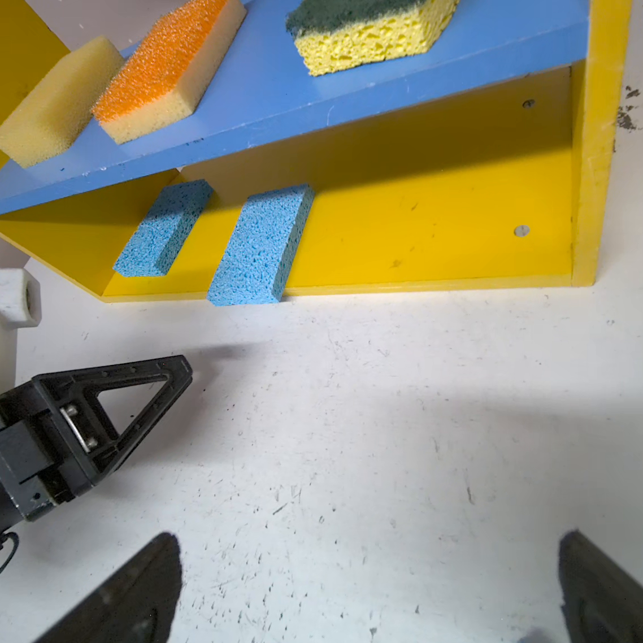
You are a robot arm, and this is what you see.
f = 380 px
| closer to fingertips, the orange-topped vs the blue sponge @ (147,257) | the orange-topped |
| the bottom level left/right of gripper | right |
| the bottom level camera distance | 32 cm |
